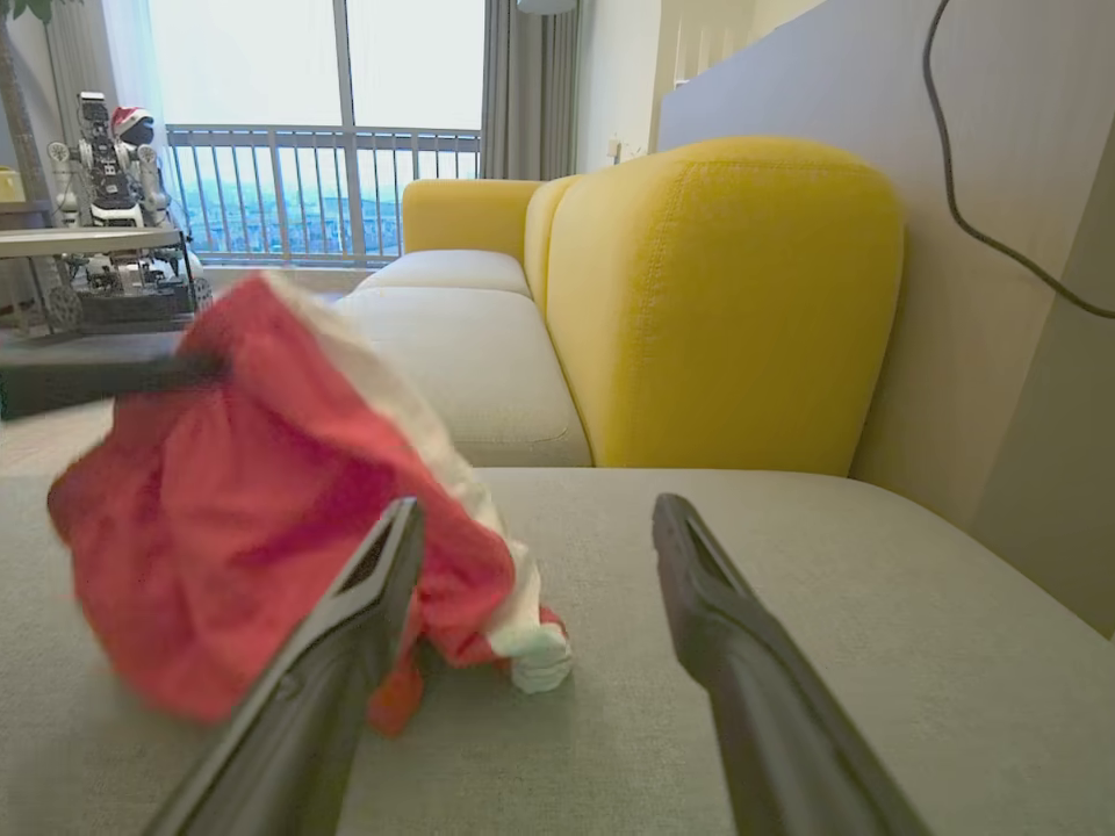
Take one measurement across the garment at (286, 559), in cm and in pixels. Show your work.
True span ~ 18.3 cm
Edges: (117, 672), (453, 448)
Apparent span = sqrt((453 - 117)**2 + (672 - 448)**2) = 404 px
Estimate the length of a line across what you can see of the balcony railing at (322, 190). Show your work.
True span ~ 85.7 cm
Edges: (320, 265), (324, 127)
Apparent span = sqrt((324 - 320)**2 + (265 - 127)**2) = 138 px
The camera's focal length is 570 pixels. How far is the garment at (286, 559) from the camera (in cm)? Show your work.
Depth = focal length * true span / apparent span = 570 * 18.3 / 404 = 25.8 cm
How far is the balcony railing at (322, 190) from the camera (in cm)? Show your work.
Depth = focal length * true span / apparent span = 570 * 85.7 / 138 = 354.0 cm
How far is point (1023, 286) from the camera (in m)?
0.496
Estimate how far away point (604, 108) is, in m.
2.428
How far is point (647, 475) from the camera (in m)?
0.543
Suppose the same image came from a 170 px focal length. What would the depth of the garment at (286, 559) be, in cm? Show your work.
Depth = focal length * true span / apparent span = 170 * 18.3 / 404 = 7.7 cm
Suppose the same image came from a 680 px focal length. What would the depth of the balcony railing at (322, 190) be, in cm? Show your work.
Depth = focal length * true span / apparent span = 680 * 85.7 / 138 = 422.3 cm
